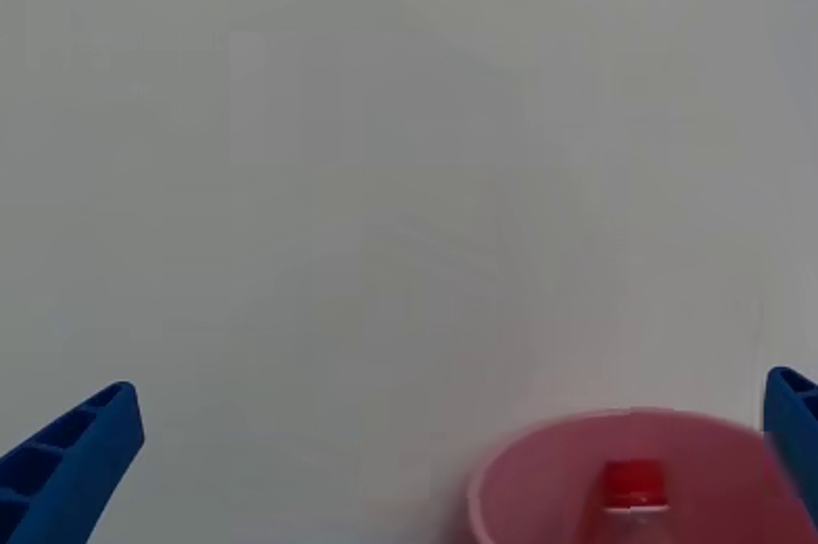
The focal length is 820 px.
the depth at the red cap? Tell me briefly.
0.423 m from the camera.
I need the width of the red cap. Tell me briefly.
It's about 0.031 m across.
